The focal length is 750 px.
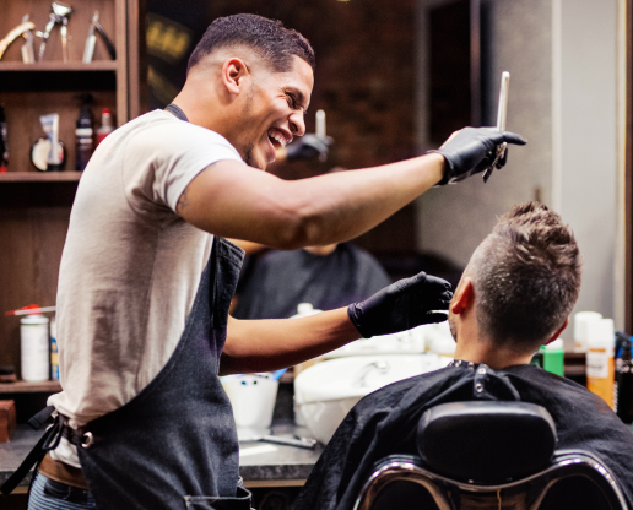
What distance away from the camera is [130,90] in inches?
101

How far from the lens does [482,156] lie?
4.02 feet

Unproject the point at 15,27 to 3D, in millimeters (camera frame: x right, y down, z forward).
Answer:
(-1029, -778, 2558)

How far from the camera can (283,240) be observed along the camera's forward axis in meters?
1.02

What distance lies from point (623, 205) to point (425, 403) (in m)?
1.59

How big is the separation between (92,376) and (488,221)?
1.87 metres

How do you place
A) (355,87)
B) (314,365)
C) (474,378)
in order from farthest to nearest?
1. (355,87)
2. (314,365)
3. (474,378)

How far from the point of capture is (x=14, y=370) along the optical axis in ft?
8.49

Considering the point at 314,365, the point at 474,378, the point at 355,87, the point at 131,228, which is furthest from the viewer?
the point at 355,87

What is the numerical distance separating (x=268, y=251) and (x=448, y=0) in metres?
1.14

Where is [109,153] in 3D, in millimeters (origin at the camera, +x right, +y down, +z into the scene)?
(-332, -163, 1207)

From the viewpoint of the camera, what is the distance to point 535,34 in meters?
2.73

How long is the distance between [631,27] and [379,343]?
4.70 feet

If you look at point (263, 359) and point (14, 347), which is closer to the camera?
point (263, 359)

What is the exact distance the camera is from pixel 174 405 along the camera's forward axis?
1.28 meters

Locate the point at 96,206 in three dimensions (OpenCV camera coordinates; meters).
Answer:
(-0.35, -0.08, 1.21)

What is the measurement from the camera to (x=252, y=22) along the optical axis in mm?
1435

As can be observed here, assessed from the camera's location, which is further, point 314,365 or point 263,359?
point 314,365

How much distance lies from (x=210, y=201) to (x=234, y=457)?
605mm

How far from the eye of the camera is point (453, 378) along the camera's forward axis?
1478mm

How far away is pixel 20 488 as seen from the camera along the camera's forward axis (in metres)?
2.25

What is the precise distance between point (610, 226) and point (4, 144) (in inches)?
84.6
